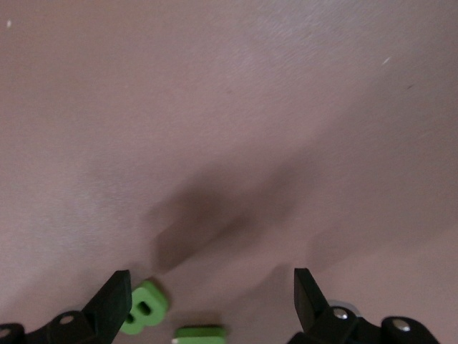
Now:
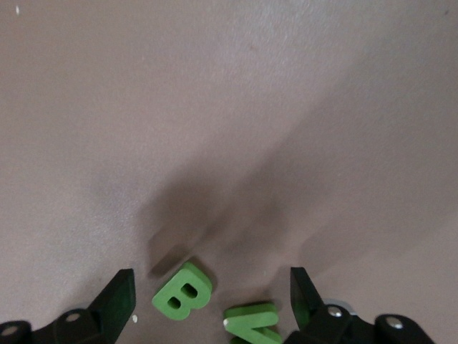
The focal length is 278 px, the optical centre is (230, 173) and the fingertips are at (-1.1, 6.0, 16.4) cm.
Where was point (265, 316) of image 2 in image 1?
[213, 340]
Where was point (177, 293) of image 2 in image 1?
[133, 309]
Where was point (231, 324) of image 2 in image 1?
[180, 343]
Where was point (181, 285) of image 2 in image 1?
[137, 302]
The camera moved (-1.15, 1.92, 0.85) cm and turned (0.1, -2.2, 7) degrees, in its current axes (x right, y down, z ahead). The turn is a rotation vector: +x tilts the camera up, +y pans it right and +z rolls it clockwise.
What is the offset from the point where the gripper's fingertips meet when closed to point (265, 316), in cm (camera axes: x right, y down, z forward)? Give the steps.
Same point in image 1: (213, 340)
Lens distortion: small
With the camera's turn undone = (213, 340) rotated by (-0.1, 2.2, -7) degrees = (244, 341)
Parallax in y = 341 - 316 = 25 px
Pixels from centre = 341 - 173 = 168 px
Depth = (focal length × move down - pixels from centre × move ahead) / parallax = (278 × 1.92 - 168 × 0.85) / 25 = (533.76 - 142.8) / 25 = 390.96 / 25 = 15.6 cm
Right of the camera = (x - centre x) × depth / focal length = (265 - 230) × 15.6 / 278 = 2.0 cm
Down from the camera = (y - centre y) × depth / focal length = (316 - 173) × 15.6 / 278 = 8.0 cm
Offset = (right, down, depth) - fingertips = (2.0, 8.0, 15.6) - (-1.1, 6.0, 16.4) = (3.1, 2.0, -0.8) cm
Would closing now pinch that exact spot? no
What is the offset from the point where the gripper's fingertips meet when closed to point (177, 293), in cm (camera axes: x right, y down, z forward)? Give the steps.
Same point in image 1: (133, 309)
Lens distortion: small
With the camera's turn undone = (133, 309) rotated by (-0.1, 2.2, -7) degrees = (162, 318)
Parallax in y = 318 - 293 = 25 px
Pixels from centre = 318 - 173 = 145 px
Depth = (focal length × move down - pixels from centre × move ahead) / parallax = (278 × 1.92 - 145 × 0.85) / 25 = (533.76 - 123.25) / 25 = 410.51 / 25 = 16.4 cm
Right of the camera = (x - centre x) × depth / focal length = (177 - 230) × 16.4 / 278 = -3.1 cm
Down from the camera = (y - centre y) × depth / focal length = (293 - 173) × 16.4 / 278 = 7.1 cm
Offset = (right, down, depth) - fingertips = (-3.1, 7.1, 16.4) - (-1.1, 6.0, 16.4) = (-2.0, 1.1, 0.0) cm
Would closing now pinch that exact spot? maybe
